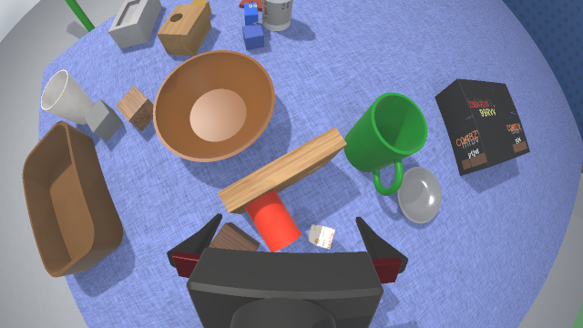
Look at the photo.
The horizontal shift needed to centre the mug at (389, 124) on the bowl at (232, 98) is 0.228 m.
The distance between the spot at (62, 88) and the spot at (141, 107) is 0.199 m.
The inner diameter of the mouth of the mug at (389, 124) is 0.069 m.
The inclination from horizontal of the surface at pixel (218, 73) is 48 deg.
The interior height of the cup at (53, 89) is 0.094 m.
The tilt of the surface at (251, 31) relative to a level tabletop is 1 deg.
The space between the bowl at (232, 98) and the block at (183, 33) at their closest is 0.048 m.
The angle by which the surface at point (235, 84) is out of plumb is 44 deg.
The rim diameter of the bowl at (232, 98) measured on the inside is 0.159 m.
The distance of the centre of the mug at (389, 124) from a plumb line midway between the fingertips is 0.163 m.
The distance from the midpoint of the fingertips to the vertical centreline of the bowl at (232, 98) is 0.174 m.
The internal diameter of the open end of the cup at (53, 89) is 0.070 m.
